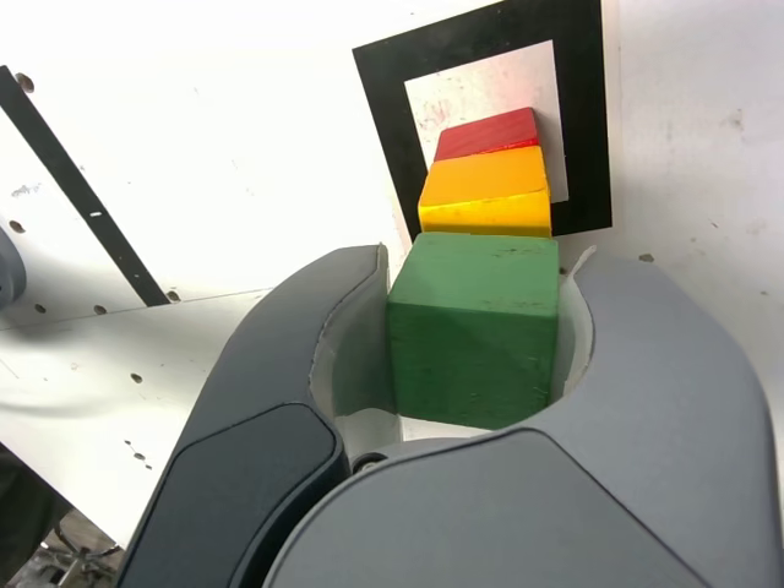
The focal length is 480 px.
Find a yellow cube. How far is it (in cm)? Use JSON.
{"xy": [488, 192], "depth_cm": 14.8}
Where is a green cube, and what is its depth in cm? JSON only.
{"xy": [472, 305], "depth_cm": 11.0}
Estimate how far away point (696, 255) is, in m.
0.227
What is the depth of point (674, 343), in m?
0.074
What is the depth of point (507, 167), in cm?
16.0
